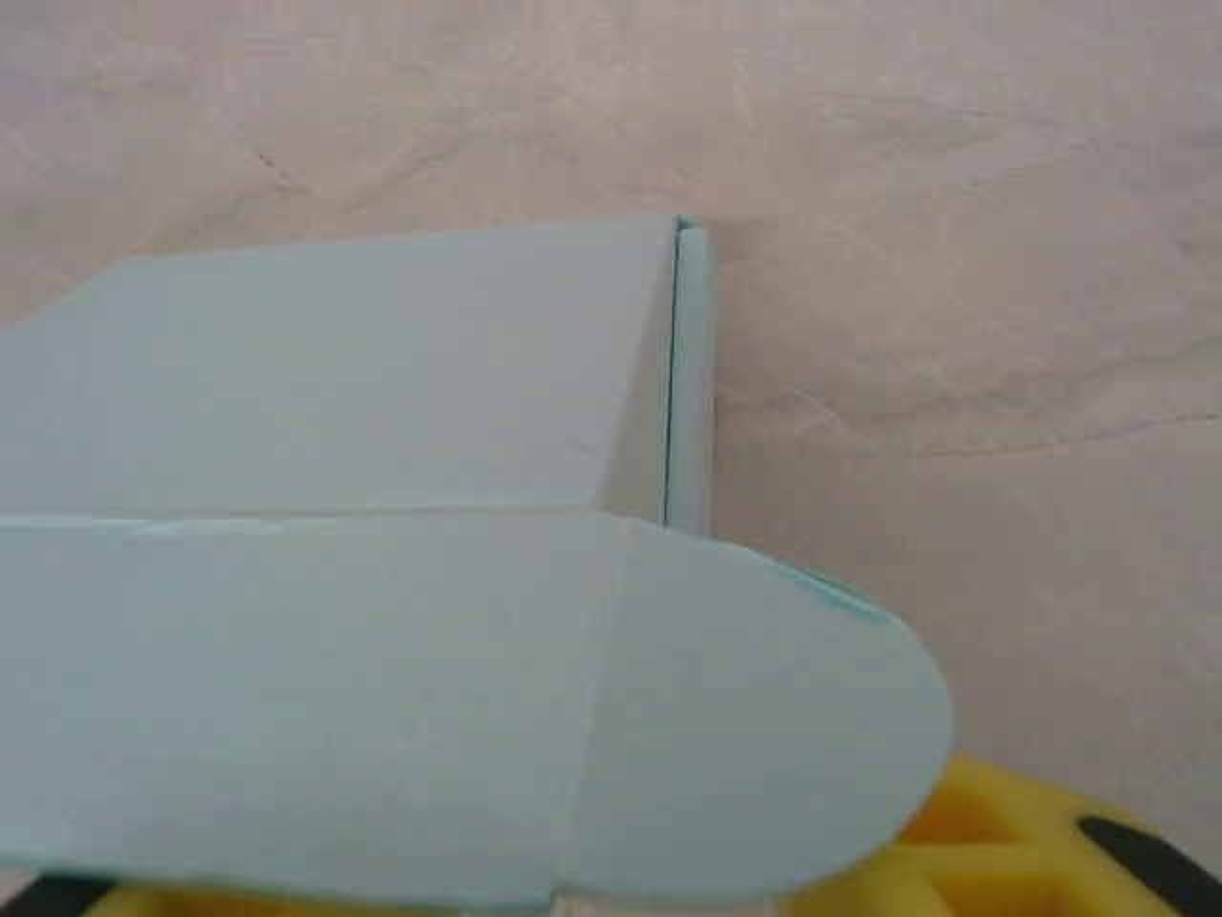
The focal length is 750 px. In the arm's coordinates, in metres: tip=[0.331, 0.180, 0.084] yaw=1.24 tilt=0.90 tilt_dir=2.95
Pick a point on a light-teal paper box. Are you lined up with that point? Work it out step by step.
Light-teal paper box: pixel (379, 619)
Going straight down, the gripper lands at: (614, 744)
Gap right in the image: about -0.016 m
Gap up in the image: about 0.009 m
Image right, in the arm's axes = (cos(yaw), sin(yaw)) = (cos(1.24), sin(1.24)) = (0.325, 0.946)
Image up, in the arm's axes = (-sin(yaw), cos(yaw)) = (-0.946, 0.325)
Move = gap right * image right + gap up * image up = -0.016 * (0.325, 0.946) + 0.009 * (-0.946, 0.325) = (-0.014, -0.012) m
Target = tip + move = (0.331, 0.180) + (-0.014, -0.012) = (0.317, 0.168) m
Distance to move = sqrt((-0.014)^2 + (-0.012)^2) = 0.018 m
Lined up (within 0.02 m)? 0.018 < 0.02, so yes
